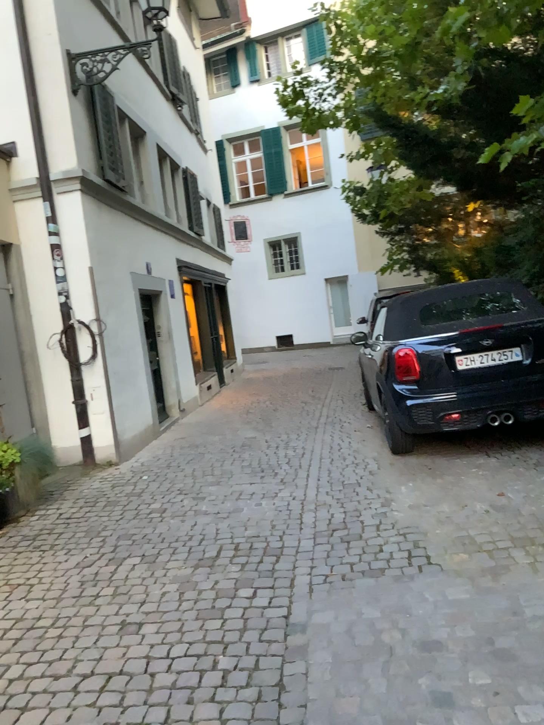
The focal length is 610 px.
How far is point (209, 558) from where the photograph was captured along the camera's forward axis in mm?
3498

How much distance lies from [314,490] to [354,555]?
128 centimetres

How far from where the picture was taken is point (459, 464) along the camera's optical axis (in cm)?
466

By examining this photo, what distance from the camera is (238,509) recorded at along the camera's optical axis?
4328 mm

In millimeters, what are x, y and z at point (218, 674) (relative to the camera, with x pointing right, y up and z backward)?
(-206, -1253, -2375)

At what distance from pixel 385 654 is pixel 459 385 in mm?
2974

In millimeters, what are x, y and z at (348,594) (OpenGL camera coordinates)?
(368, -1138, -2869)

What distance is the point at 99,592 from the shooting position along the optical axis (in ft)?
10.5

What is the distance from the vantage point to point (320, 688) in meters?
2.20

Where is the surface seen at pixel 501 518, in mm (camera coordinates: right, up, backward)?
(1342, -952, -3523)

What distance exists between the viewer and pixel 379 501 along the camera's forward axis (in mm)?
4133

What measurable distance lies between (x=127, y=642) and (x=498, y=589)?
1.67 meters

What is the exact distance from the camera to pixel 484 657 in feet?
7.34

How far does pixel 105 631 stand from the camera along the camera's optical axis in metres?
2.78

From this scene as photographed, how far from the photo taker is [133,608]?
9.75 ft
